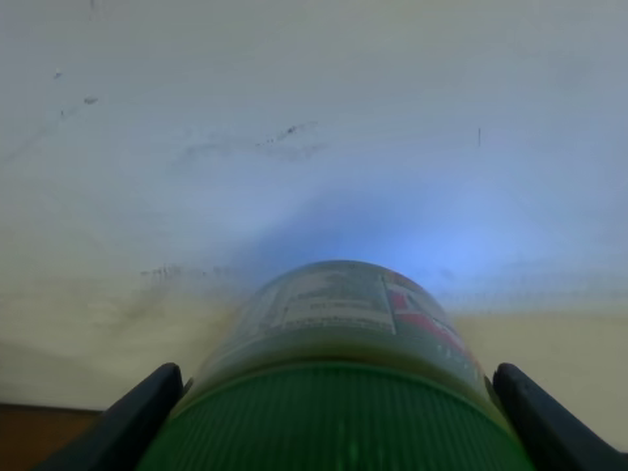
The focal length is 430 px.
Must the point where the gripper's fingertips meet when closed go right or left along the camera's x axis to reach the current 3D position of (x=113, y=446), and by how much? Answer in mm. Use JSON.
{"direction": "left", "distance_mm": 34}

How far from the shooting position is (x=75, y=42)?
0.473 feet

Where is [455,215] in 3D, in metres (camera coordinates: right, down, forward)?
(0.050, -0.007, 0.148)

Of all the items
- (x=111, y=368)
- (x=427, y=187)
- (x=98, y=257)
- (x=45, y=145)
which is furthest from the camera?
(x=111, y=368)

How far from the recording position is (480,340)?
0.188 meters

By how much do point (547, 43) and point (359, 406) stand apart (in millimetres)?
103

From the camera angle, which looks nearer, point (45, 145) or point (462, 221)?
point (462, 221)

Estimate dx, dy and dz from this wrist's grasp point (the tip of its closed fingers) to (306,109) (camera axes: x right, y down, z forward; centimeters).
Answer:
(-0.7, -7.5, 4.2)

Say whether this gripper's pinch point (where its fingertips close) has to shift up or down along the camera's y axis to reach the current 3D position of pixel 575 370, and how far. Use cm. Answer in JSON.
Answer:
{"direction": "down", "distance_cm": 2.6}

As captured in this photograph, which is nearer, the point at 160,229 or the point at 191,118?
the point at 191,118

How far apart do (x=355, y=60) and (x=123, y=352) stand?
252 millimetres

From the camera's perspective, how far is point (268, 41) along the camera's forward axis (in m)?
0.126

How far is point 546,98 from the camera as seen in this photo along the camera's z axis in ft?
0.376

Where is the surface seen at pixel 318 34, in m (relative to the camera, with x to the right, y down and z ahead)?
(0.001, -0.057, 0.121)

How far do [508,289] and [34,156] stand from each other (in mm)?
205

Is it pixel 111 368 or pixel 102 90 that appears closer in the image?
pixel 102 90

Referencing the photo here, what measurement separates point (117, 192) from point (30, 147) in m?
0.039

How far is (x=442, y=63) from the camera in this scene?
0.116m

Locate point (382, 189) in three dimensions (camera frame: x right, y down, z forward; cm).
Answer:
(2.4, -1.6, 14.9)

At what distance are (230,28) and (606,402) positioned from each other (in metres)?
0.225

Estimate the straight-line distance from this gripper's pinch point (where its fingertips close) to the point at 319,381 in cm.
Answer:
3.2

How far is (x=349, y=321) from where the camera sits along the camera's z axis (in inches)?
3.22

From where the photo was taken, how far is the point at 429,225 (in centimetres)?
15.4

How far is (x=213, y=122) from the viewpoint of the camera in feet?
0.492

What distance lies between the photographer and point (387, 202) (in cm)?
15.2

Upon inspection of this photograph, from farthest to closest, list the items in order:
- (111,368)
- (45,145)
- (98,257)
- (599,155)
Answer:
(111,368) → (98,257) → (45,145) → (599,155)

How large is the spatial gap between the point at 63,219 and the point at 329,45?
0.160 meters
